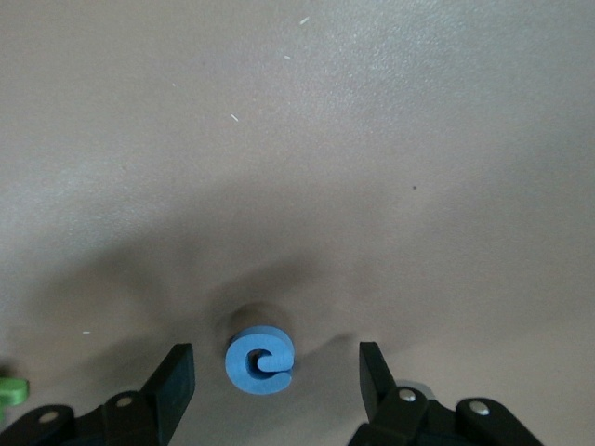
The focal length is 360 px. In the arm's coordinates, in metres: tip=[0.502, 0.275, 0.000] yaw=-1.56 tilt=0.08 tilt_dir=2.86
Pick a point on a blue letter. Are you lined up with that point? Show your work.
Blue letter: pixel (261, 360)
Spot straight below the gripper: (275, 355)
Offset right in the image ≈ -0.007 m
Offset up in the image ≈ -0.002 m
Image right, in the arm's axes = (cos(yaw), sin(yaw)) = (cos(-1.56), sin(-1.56)) = (0.011, -1.000)
Image up, in the arm's axes = (-sin(yaw), cos(yaw)) = (1.000, 0.011)
Move = offset right * image right + offset up * image up = -0.007 * (0.011, -1.000) + (-0.002) * (1.000, 0.011) = (-0.002, 0.007) m
Goal = tip + move = (0.502, 0.275) + (-0.002, 0.007) = (0.500, 0.282) m
Length of the move = sqrt((-0.002)^2 + 0.007^2) = 0.007 m
Lined up (within 0.02 m)? 0.007 < 0.02, so yes
